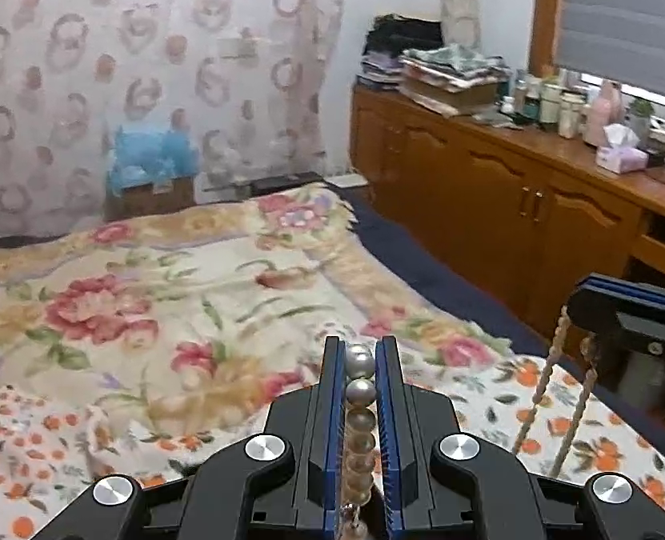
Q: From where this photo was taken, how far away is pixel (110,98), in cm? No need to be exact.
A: Roughly 179 centimeters from the viewpoint.
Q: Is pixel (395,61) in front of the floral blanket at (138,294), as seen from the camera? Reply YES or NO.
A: NO
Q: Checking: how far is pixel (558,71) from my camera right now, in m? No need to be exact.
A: Roughly 1.80 meters.
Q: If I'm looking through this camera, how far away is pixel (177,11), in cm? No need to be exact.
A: It's roughly 174 centimeters from the lens.
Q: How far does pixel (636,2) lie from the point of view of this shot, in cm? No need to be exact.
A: Approximately 136 centimeters.
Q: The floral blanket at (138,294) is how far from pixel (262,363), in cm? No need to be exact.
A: Straight line: 40 centimeters.
